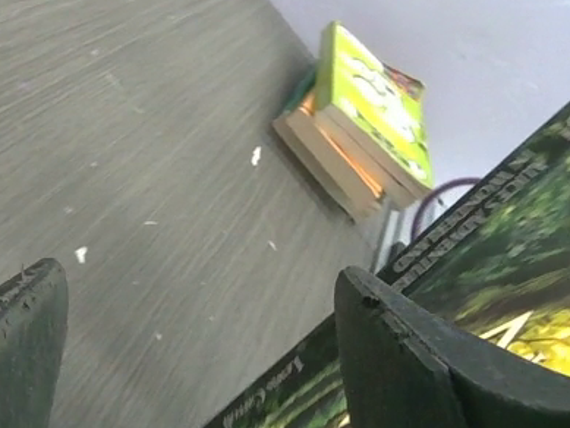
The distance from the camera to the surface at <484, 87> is 0.77 m.
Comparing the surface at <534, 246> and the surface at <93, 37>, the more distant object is the surface at <93, 37>.
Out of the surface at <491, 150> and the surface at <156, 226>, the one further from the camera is the surface at <491, 150>.
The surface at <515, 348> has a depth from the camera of 0.18 m.
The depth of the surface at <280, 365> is 0.17 m.
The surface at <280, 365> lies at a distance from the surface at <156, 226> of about 0.24 m.
